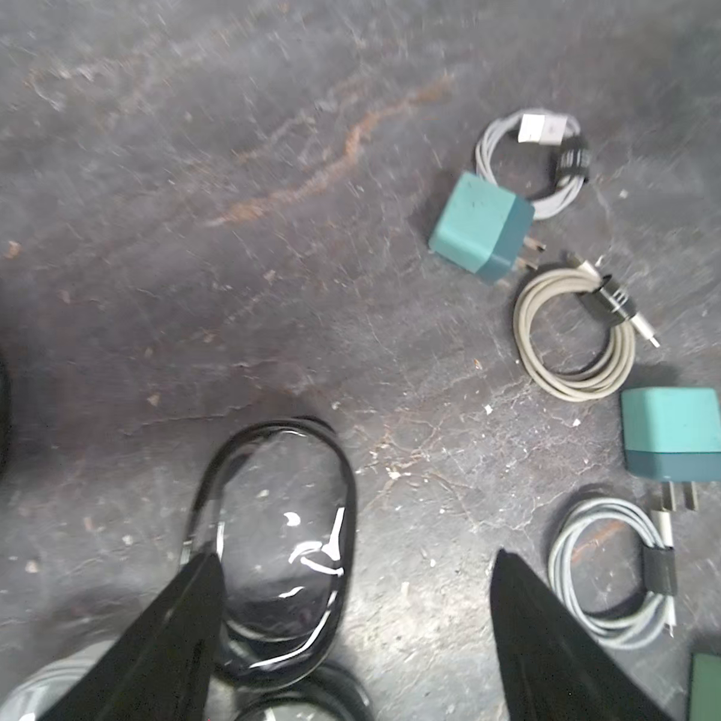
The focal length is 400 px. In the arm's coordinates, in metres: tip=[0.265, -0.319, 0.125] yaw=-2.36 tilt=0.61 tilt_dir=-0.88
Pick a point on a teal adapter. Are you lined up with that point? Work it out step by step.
Teal adapter: pixel (486, 219)
Going straight down, the gripper lands at: (336, 484)
Gap right in the picture ~ 0.082 m
Gap up in the picture ~ 0.133 m
Picture right, in the arm's axes = (cos(yaw), sin(yaw)) = (cos(-2.36), sin(-2.36)) = (-0.710, -0.704)
Picture up, in the arm's axes = (-sin(yaw), cos(yaw)) = (0.704, -0.710)
Move = gap right * picture right + gap up * picture up = 0.082 * (-0.710, -0.704) + 0.133 * (0.704, -0.710) = (0.035, -0.152) m
Goal = tip + move = (0.265, -0.319) + (0.035, -0.152) = (0.300, -0.471) m
Distance to move = sqrt(0.035**2 + (-0.152)**2) = 0.156 m
Lined up (within 0.02 m)? 0.156 >= 0.02, so no
